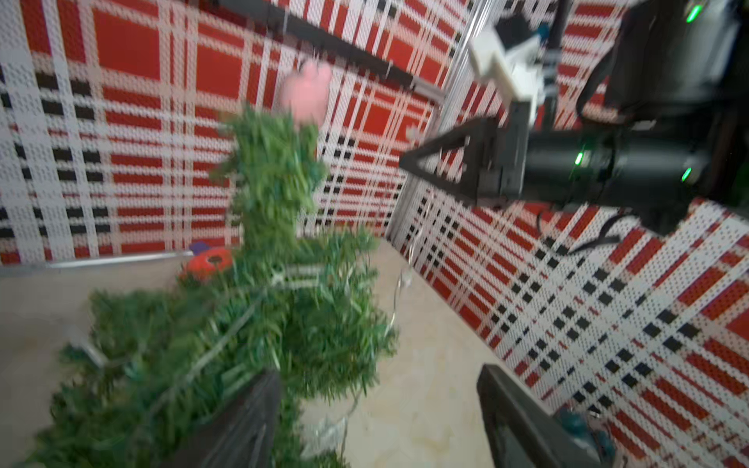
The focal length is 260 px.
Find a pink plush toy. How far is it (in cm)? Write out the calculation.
Location: (305, 91)
Endpoints: (280, 88), (328, 96)
Size in pixels = sqrt((328 - 280)^2 + (96 - 88)^2) = 49 px
Real size: about 8.4 cm
Distance from the camera = focal length * real size / size in pixels = 260 * 8.4 / 49 = 44.6 cm
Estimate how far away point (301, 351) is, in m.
0.180
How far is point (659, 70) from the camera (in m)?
0.156
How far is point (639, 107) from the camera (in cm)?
17.1
